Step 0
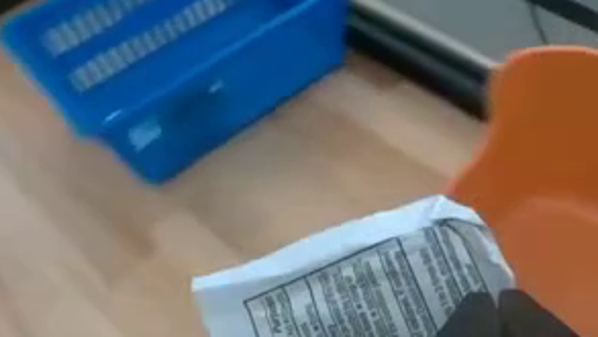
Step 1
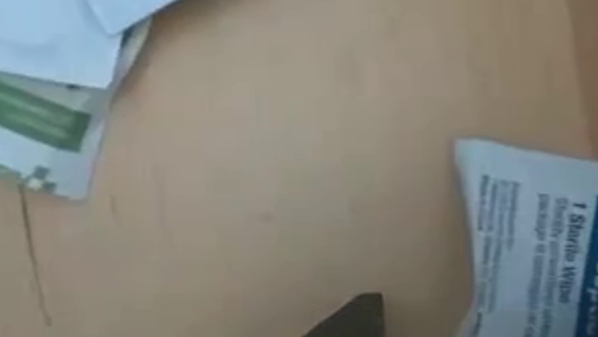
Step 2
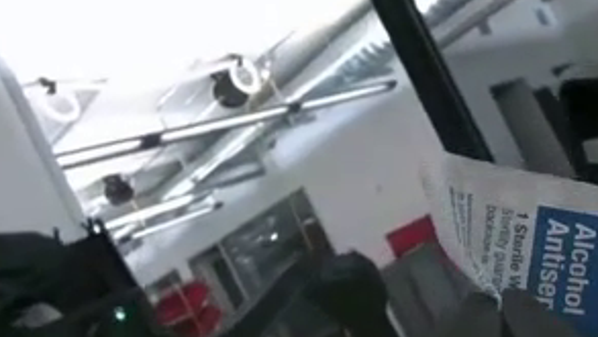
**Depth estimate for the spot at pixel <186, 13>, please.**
About 448 cm.

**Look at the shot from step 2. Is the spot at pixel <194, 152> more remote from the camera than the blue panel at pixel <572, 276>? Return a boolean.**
true

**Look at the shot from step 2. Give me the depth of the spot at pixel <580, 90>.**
It's 22 cm away.

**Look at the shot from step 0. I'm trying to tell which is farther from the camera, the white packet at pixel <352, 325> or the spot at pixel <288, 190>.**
The more distant is the spot at pixel <288, 190>.

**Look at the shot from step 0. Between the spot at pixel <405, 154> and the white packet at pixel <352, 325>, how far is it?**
Around 23 cm.

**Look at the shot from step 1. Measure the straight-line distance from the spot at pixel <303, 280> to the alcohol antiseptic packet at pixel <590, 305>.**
approx 5 cm

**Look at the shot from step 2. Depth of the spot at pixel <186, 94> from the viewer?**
537 cm from the camera.

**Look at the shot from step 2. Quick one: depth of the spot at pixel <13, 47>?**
Estimated at 401 cm.

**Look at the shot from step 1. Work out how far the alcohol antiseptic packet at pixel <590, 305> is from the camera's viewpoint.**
The depth is 10 cm.

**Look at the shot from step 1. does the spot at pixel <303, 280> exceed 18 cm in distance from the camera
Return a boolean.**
false

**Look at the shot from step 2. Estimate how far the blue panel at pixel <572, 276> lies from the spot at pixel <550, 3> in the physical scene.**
It comes to 602 cm.

